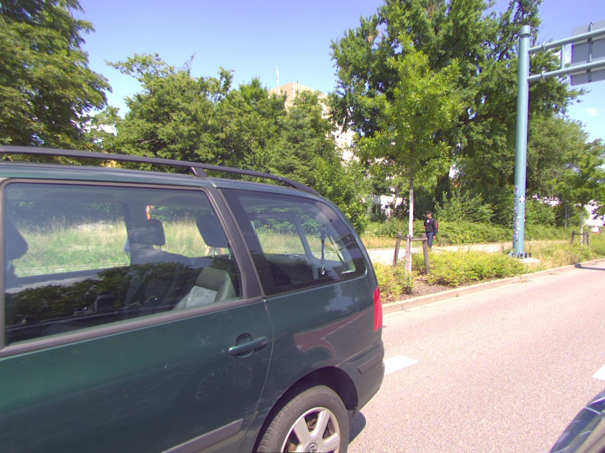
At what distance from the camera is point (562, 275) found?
11.3 metres

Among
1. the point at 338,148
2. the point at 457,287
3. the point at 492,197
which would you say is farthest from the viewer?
the point at 492,197

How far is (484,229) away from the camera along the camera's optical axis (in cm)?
2317

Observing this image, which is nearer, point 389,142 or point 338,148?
point 389,142

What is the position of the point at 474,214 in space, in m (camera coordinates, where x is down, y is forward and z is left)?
(-0.71, 23.82, -10.80)

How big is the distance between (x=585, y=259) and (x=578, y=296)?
27.5 feet

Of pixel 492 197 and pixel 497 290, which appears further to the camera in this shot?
pixel 492 197

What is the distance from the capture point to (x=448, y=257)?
9.67m

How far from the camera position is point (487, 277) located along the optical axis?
970 cm

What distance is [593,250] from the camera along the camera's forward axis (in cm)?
1619

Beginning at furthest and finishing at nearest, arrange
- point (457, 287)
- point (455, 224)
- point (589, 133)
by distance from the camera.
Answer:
point (589, 133) → point (455, 224) → point (457, 287)

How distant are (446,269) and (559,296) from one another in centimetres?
224

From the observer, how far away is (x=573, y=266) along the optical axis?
1334 cm

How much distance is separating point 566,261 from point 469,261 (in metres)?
6.53

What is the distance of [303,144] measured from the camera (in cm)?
2018

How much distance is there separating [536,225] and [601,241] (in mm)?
11254

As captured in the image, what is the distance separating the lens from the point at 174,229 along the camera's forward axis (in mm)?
1591

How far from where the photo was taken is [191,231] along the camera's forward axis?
5.44 ft

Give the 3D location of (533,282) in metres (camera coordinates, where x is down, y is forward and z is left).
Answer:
(1.39, 9.77, -5.92)

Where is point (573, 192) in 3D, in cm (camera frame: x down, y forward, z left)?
(-151, 1746, -1241)

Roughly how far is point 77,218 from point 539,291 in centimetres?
952

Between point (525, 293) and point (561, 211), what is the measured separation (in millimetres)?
35337

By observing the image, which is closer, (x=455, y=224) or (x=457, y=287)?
(x=457, y=287)
